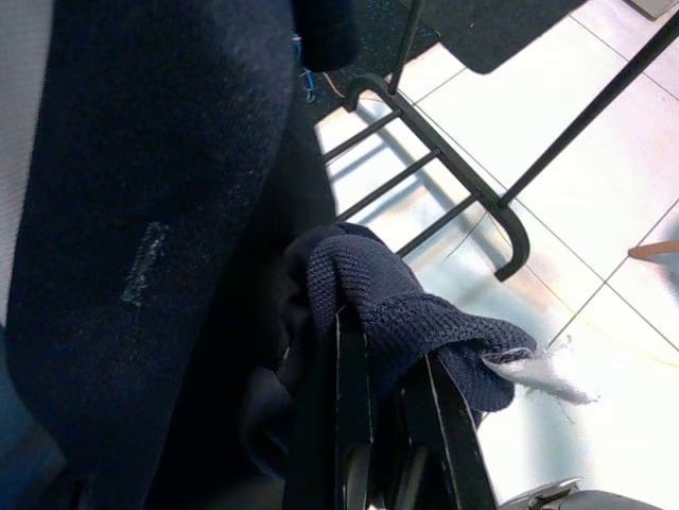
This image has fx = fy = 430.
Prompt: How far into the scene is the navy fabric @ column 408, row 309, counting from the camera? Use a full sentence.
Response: Relative to the camera, the navy fabric @ column 408, row 309 sits at a depth of 0.085m.

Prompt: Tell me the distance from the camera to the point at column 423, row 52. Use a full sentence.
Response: From the lens, the point at column 423, row 52 is about 1.010m away.

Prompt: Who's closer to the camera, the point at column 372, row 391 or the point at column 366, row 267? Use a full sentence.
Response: For the point at column 372, row 391 versus the point at column 366, row 267, closer to the camera is the point at column 372, row 391.

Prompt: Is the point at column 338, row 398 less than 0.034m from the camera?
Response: No

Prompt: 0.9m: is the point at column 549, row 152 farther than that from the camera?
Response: No

